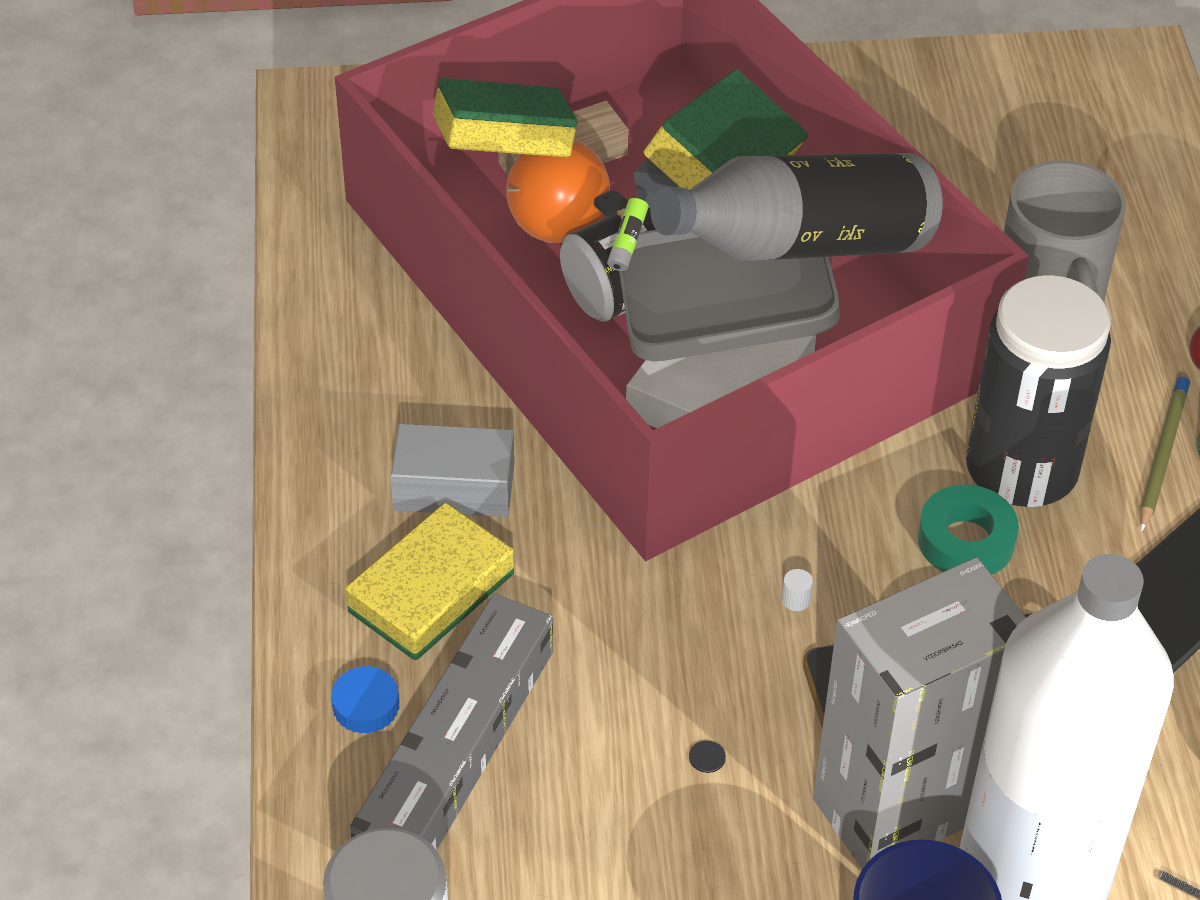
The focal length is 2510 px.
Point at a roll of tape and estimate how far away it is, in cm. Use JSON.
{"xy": [972, 510], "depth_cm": 165.3}
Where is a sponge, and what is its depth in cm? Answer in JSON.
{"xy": [430, 580], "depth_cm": 159.4}
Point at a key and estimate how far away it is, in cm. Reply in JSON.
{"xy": [611, 204], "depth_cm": 175.2}
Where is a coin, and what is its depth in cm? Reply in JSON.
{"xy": [707, 756], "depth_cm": 153.8}
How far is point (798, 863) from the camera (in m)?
1.492
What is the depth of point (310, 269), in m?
1.808
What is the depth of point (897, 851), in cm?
137.3
